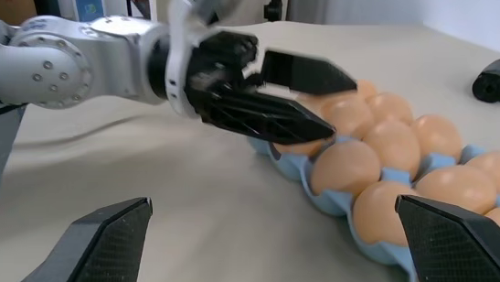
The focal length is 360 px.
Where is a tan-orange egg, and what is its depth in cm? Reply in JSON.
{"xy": [348, 167], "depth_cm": 22.4}
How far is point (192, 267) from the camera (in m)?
0.210
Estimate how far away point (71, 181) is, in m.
0.265
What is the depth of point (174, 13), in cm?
21.9
